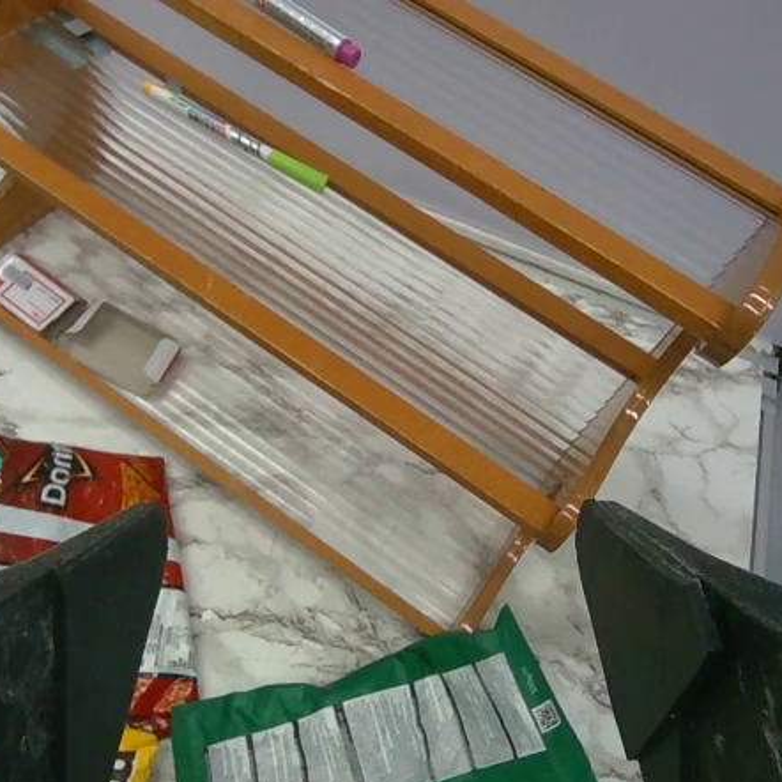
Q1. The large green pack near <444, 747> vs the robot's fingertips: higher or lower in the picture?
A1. The large green pack near <444, 747> is lower in the picture.

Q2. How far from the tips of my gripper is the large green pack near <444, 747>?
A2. The fingertips are 338 millimeters from the large green pack near <444, 747>.

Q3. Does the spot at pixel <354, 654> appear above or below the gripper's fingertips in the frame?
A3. The spot at pixel <354, 654> appears below the gripper's fingertips in the frame.

